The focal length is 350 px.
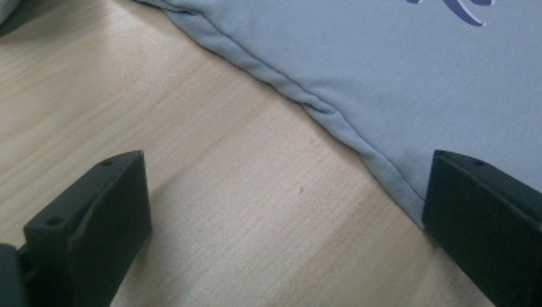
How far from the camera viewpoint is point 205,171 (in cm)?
10.8

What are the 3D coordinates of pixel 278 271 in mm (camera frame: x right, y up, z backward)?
(2, -33, -96)

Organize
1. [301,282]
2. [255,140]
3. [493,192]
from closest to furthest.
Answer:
[493,192], [301,282], [255,140]

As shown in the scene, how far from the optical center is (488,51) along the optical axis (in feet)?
0.449

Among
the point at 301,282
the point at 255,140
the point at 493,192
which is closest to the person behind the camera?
the point at 493,192

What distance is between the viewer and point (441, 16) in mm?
145

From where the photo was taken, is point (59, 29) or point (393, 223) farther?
point (59, 29)

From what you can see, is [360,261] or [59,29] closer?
[360,261]

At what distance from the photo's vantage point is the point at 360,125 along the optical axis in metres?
0.115

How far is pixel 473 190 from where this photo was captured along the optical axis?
2.95 inches

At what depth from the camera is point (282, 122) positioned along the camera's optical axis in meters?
0.119

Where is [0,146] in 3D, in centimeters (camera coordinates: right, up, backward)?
(-9.0, 0.2, -10.9)

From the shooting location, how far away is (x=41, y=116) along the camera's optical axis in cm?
11.5

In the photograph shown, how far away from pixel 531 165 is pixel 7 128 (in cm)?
17.4

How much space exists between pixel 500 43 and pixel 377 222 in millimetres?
94

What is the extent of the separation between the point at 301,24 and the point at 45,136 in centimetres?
10.3

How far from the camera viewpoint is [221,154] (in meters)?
0.112

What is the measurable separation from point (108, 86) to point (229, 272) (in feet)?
0.262

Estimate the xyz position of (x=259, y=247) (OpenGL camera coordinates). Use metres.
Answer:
(-0.004, -0.027, -0.099)

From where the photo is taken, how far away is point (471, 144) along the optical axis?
116mm

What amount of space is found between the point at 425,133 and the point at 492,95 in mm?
33

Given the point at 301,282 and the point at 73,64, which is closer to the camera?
the point at 301,282

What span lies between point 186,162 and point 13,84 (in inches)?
2.92
